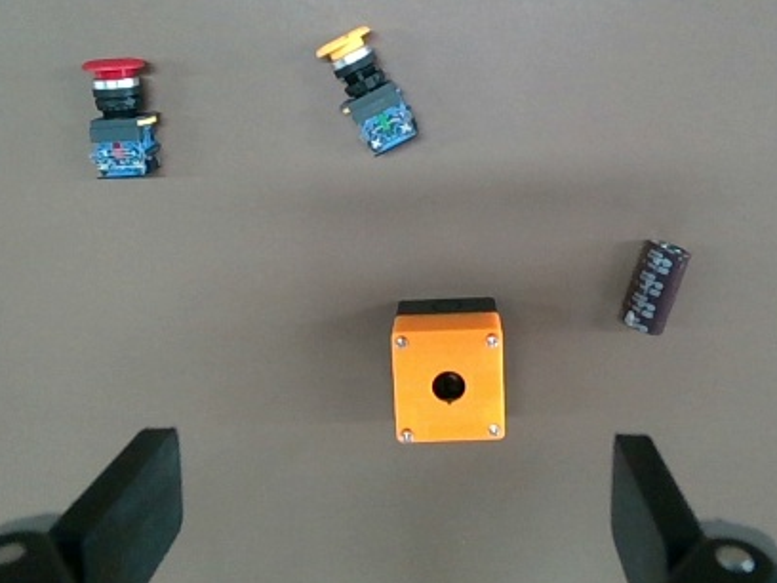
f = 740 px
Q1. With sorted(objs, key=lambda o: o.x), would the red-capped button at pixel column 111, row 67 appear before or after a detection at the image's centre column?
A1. Before.

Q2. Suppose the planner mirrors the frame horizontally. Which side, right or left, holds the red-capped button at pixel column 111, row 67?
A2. Right.

